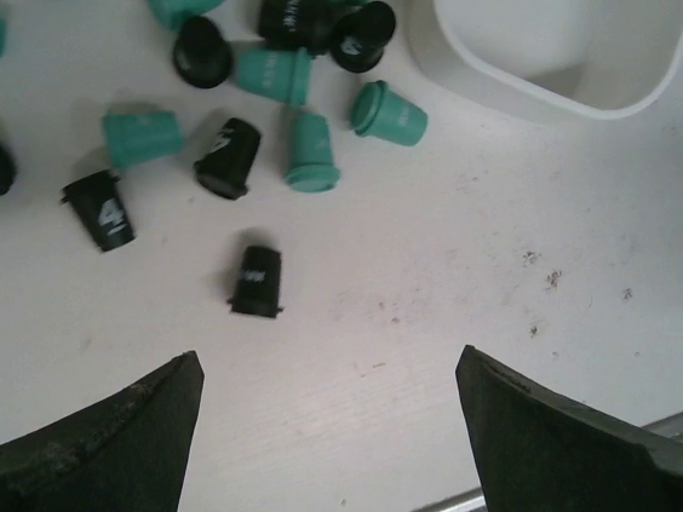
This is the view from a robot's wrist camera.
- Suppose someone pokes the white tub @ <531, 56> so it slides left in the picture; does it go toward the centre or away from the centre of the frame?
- toward the centre
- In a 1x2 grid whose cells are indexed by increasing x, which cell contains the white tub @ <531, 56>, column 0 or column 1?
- column 1
